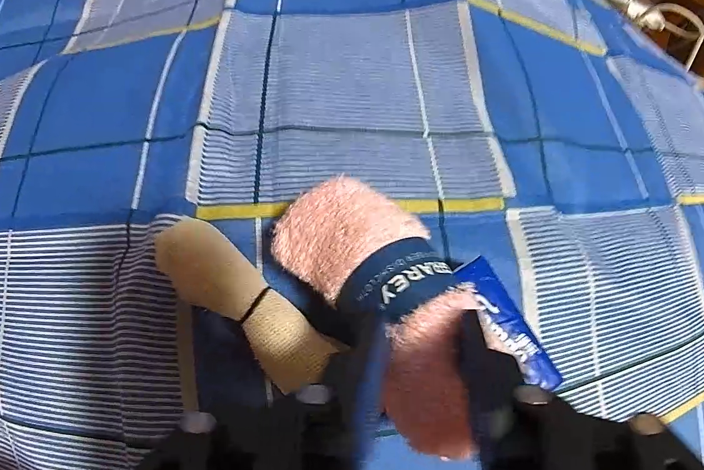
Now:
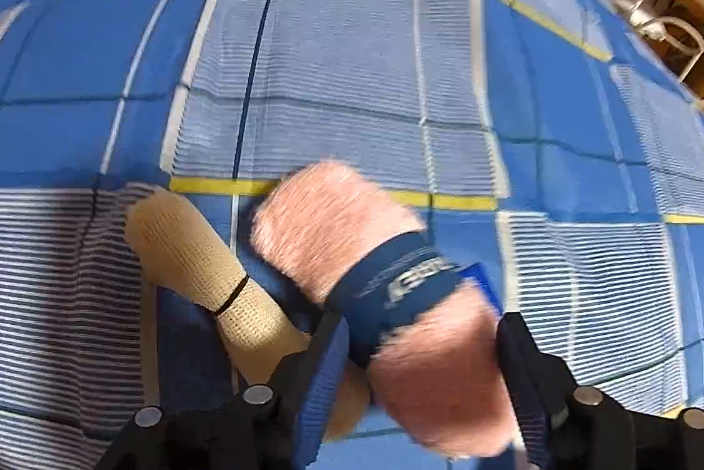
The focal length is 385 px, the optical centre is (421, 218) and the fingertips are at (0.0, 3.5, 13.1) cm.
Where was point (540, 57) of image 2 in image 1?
[534, 59]
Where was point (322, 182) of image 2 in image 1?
[328, 197]
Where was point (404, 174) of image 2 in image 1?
[414, 184]
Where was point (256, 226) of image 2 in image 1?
[274, 240]
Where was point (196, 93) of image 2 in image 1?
[213, 130]
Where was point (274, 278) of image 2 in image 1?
[293, 285]
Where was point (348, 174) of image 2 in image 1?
[355, 188]
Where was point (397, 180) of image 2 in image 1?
[408, 190]
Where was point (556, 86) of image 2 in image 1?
[552, 85]
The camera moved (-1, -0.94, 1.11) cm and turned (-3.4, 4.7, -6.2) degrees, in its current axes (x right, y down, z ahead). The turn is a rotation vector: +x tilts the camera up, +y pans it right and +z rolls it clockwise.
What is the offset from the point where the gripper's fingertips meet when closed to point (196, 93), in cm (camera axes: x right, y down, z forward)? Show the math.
Match in image 1: (213, 130)
Lens distortion: too large to triangulate
Depth: about 15.8 cm
Right of the camera: about -11.0 cm
Down from the camera: about -6.1 cm
Offset = (right, down, depth) - fingertips = (-11.0, -6.1, 15.8) - (0.0, 3.5, 13.1) = (-11.0, -9.6, 2.7) cm
Would the fingertips close on that exact spot? no
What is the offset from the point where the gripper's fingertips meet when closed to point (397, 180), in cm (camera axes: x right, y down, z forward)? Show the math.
Match in image 1: (408, 190)
Lens distortion: small
Corrected for the turn = (408, 190) rotated by (3.4, -4.7, 6.2) degrees = (380, 164)
Parallax in x = 380 - 397 = -17 px
Pixels from centre = 380 - 421 = -41 px
Depth = (focal length * move right - pixels from centre * move ahead) / parallax = (385 * (-1) - (-41) * 1.11) / (-17) = (-385 - (-45.51)) / (-17) = -339.49 / (-17) = 20.0 cm
Right of the camera = (x - centre x) * depth / focal length = (397 - 421) * 20.0 / 385 = -1.2 cm
Down from the camera = (y - centre y) * depth / focal length = (180 - 218) * 20.0 / 385 = -2.0 cm
Offset = (right, down, depth) - fingertips = (-1.2, -2.0, 20.0) - (0.0, 3.5, 13.1) = (-1.2, -5.5, 6.9) cm
Would the fingertips close on that exact spot? no
